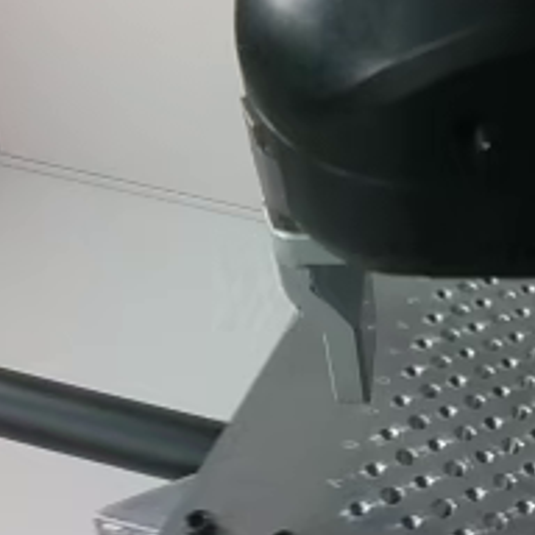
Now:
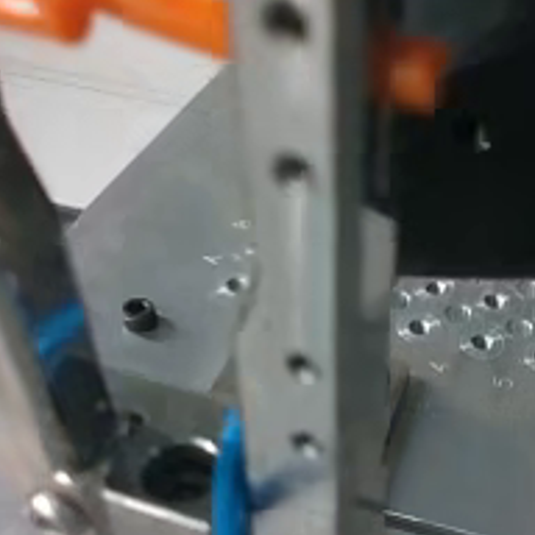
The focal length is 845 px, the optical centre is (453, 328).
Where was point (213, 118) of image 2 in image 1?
[313, 333]
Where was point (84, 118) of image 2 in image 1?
[93, 217]
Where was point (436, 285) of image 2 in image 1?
[526, 504]
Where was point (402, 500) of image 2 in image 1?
out of view
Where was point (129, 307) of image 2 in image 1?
out of view
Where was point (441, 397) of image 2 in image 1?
out of view
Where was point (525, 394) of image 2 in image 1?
out of view
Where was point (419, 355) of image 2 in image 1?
out of view
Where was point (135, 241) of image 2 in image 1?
[266, 466]
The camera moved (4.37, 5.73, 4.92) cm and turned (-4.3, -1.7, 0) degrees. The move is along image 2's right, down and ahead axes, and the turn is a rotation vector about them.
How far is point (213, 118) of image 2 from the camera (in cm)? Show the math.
Match in image 1: (313, 333)
Lens distortion: small
Corrected for the turn = (313, 333) rotated by (4.3, 1.7, 0) degrees = (338, 270)
Shift in y = 270 − 118 = 152 px
Pixels from centre = 270 − 328 = -58 px
Depth = (focal length × move down − pixels from centre × move ahead) ÷ shift = (845 × 5.73 − (-58) × 4.92) ÷ 152 = (4841.85 − (-285.36)) ÷ 152 = 5127.21 ÷ 152 = 33.7 cm
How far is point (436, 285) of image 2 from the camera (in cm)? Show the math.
Match in image 1: (526, 504)
Lens distortion: small
Corrected for the turn = (526, 504) rotated by (4.3, 1.7, 0) degrees = (550, 439)
Shift in y = 439 − 285 = 154 px
Pixels from centre = 439 − 328 = 111 px
Depth = (focal length × move down − pixels from centre × move ahead) ÷ shift = (845 × 5.73 − 111 × 4.92) ÷ 154 = (4841.85 − 546.12) ÷ 154 = 4295.73 ÷ 154 = 27.9 cm
